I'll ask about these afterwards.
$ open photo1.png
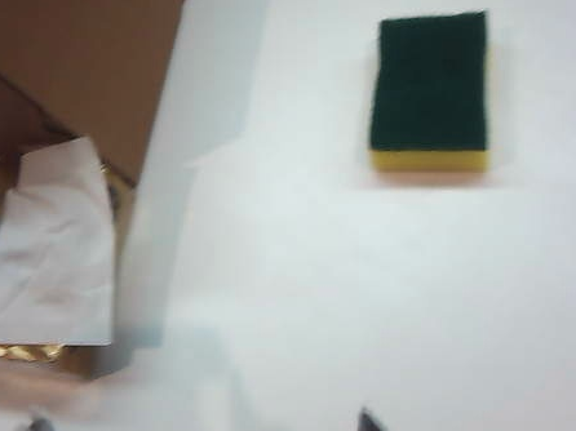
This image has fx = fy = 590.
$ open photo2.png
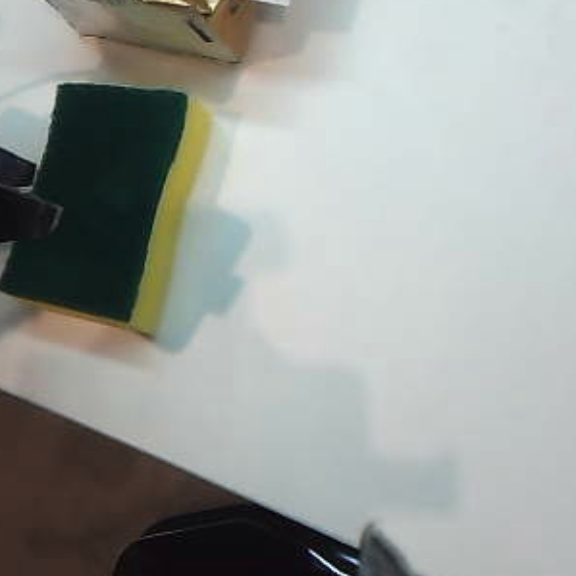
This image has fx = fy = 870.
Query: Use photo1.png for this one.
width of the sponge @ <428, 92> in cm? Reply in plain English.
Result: It's about 6.6 centimetres across.
